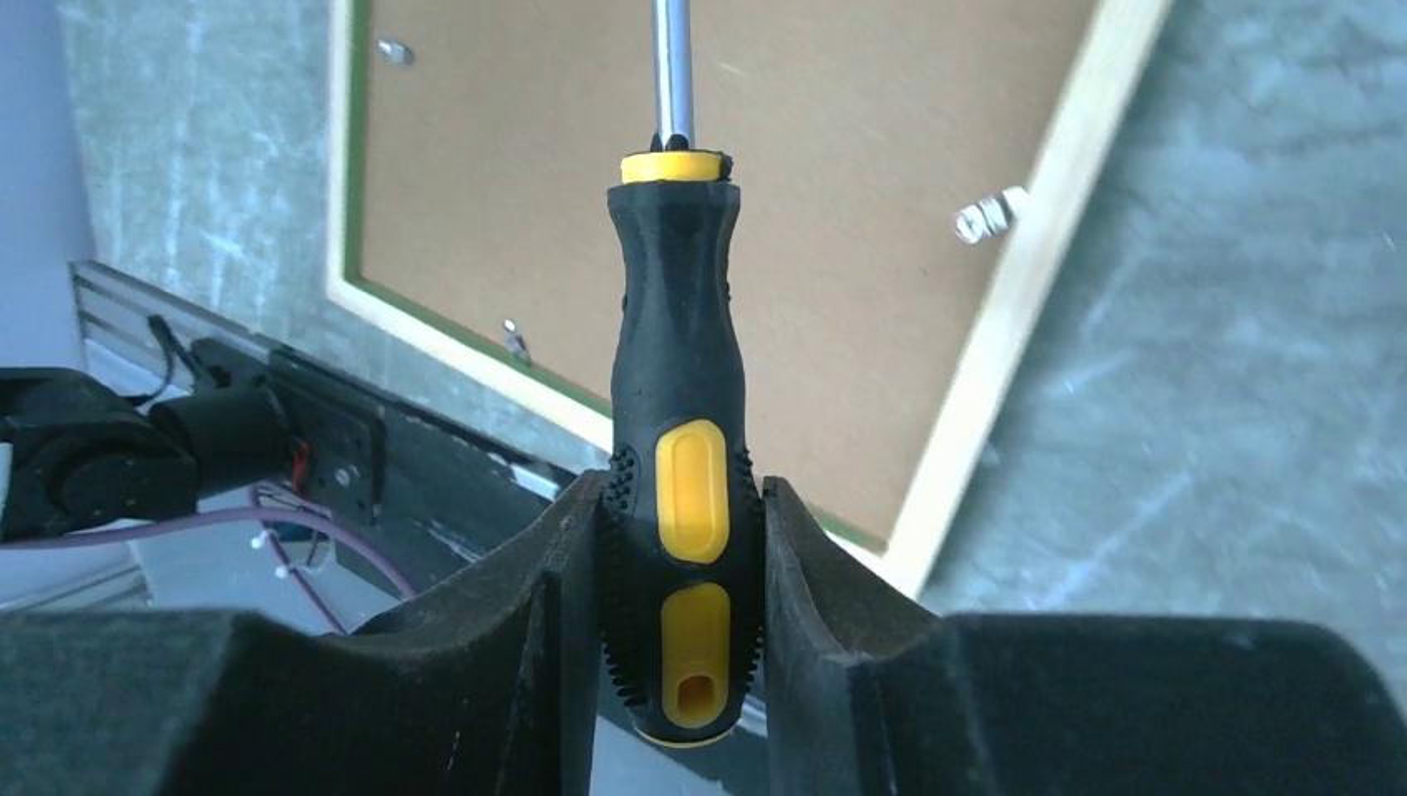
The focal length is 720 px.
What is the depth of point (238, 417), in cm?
42.2
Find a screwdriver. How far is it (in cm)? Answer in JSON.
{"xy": [681, 529], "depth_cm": 11.4}
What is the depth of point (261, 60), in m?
0.40
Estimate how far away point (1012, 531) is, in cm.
24.3
